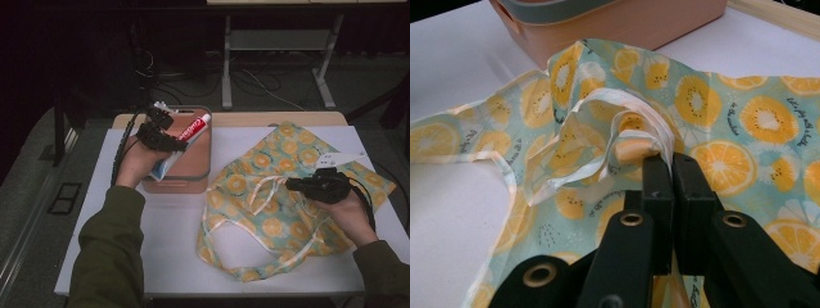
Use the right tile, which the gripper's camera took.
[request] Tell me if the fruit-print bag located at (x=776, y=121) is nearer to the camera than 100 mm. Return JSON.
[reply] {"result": false}
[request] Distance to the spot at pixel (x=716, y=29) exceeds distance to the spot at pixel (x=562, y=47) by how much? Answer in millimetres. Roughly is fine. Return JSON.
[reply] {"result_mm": 74}
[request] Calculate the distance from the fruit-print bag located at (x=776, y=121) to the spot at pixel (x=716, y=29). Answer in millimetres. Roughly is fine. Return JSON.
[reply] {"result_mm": 169}
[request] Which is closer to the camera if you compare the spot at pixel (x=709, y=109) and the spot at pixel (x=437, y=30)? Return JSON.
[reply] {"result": "spot at pixel (x=709, y=109)"}
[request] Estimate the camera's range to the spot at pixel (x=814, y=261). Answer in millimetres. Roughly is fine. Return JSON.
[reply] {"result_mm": 155}
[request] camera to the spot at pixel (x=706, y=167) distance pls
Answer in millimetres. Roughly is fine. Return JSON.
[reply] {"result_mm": 207}
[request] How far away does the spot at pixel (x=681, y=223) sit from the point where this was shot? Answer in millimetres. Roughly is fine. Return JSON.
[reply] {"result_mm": 80}
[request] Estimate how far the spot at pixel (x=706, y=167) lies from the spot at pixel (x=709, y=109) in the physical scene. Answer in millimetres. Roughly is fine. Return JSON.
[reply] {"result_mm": 60}
